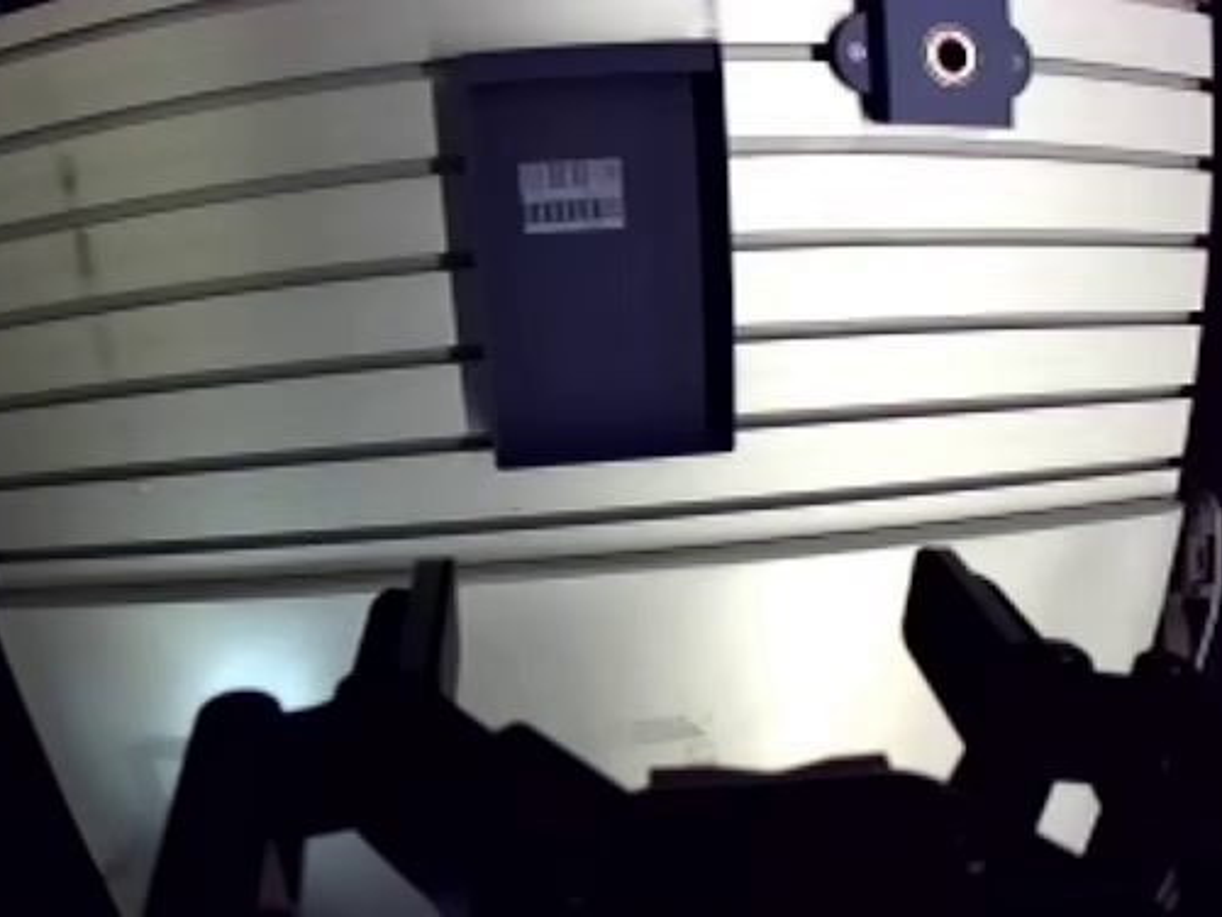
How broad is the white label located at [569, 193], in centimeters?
5.1 centimeters
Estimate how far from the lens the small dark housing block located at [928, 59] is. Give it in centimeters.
40.7 centimeters
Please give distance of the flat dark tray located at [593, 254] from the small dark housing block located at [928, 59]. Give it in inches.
8.0 inches
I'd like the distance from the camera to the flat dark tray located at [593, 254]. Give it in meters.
0.465 meters
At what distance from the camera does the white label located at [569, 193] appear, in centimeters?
45.2 centimeters
